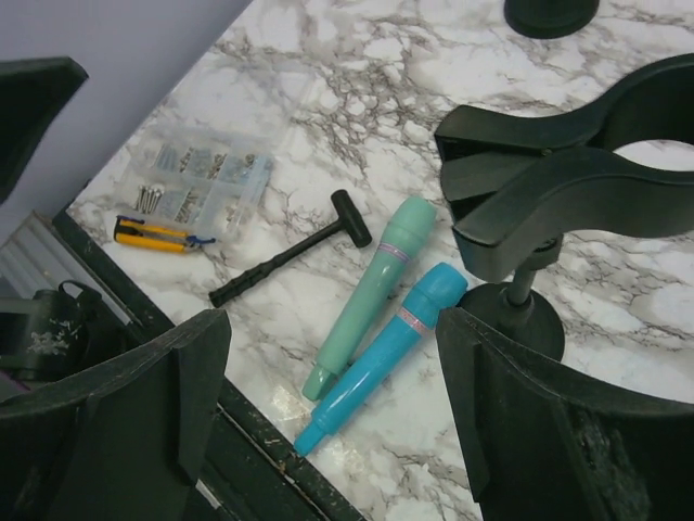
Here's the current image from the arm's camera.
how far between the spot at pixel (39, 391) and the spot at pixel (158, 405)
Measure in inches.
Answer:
Around 0.9 in.
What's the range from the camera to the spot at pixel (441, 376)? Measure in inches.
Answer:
The depth is 16.5 in.
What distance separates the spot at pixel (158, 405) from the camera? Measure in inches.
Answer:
Maybe 3.6 in.
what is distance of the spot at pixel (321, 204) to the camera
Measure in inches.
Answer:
About 20.5 in from the camera.
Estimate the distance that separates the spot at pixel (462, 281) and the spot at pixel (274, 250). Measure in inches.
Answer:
Close to 9.0 in.
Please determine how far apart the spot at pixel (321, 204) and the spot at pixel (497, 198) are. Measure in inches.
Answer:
roughly 15.9 in
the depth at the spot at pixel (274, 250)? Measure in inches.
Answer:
Roughly 20.3 in from the viewpoint.
